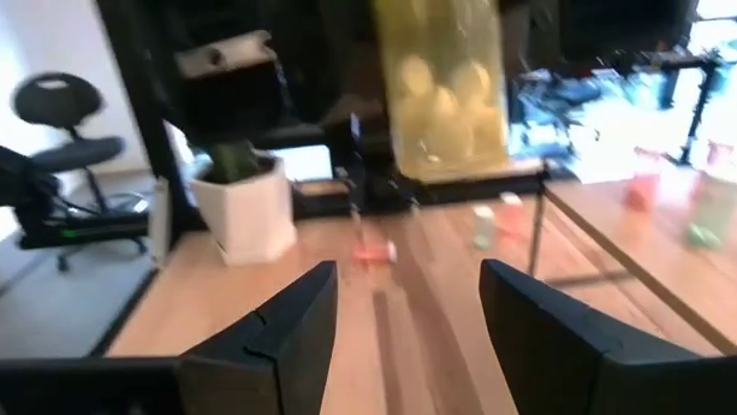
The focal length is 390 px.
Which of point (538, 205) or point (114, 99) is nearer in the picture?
point (538, 205)

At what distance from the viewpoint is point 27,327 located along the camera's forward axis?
1.775m

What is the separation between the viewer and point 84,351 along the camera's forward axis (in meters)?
0.465

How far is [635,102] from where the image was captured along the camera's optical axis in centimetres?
358.3

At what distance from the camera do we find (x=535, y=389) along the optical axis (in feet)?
0.250

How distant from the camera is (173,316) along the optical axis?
0.507 meters

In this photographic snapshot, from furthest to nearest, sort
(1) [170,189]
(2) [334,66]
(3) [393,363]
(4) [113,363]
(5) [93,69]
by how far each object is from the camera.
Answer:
(5) [93,69] > (1) [170,189] > (3) [393,363] > (2) [334,66] > (4) [113,363]

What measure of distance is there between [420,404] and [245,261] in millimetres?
346

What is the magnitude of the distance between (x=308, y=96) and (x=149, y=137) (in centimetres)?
57.7

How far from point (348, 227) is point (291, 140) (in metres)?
0.441

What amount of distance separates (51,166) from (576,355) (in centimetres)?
259.8

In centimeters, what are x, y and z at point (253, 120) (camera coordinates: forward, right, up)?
(16.1, -4.7, 3.6)

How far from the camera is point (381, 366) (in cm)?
41.2

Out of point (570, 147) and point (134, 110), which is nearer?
point (134, 110)

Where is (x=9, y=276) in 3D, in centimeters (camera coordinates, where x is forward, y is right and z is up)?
(217.2, -197.9, -37.7)

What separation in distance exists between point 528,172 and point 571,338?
31.14 inches

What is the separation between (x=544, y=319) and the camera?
0.236 ft

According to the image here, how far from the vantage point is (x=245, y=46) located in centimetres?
14.9

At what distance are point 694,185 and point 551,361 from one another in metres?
0.457

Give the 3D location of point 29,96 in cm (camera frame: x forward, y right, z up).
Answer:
(219.6, -188.8, 61.6)

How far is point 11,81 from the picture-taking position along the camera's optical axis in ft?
8.366

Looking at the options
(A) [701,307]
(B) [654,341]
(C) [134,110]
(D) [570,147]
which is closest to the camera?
(B) [654,341]

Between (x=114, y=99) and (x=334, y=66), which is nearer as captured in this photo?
(x=334, y=66)
